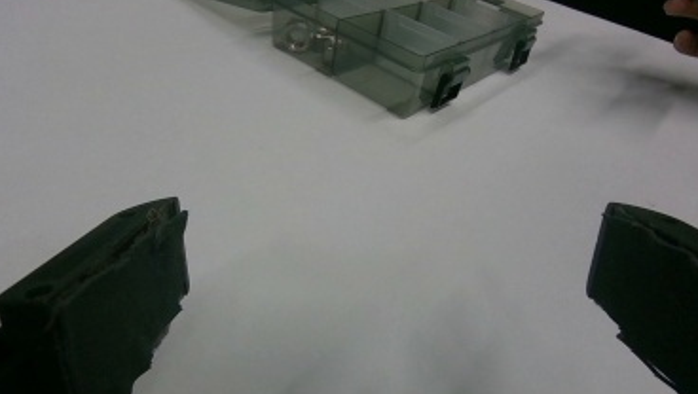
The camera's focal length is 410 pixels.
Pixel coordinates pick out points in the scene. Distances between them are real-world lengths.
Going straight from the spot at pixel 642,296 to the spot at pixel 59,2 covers 0.396 metres.
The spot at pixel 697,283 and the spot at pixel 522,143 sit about 0.211 metres from each other.
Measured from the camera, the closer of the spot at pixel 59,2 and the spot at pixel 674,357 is the spot at pixel 674,357.
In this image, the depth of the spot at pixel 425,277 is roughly 0.168 metres.
